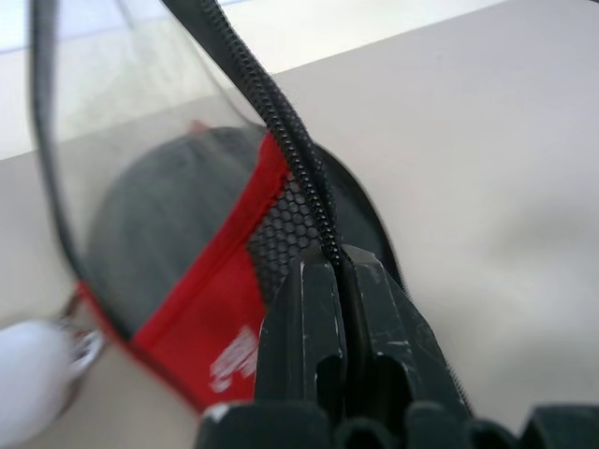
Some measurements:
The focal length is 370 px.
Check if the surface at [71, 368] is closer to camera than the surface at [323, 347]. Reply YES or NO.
NO.
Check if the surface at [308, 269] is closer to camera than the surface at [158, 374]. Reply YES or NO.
YES.
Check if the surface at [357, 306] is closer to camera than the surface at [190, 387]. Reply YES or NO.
YES.
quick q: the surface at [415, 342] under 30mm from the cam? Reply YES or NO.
NO.
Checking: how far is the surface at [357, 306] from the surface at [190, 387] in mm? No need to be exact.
123
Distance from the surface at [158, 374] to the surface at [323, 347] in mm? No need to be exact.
139
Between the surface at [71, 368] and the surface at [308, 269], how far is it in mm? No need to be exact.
153
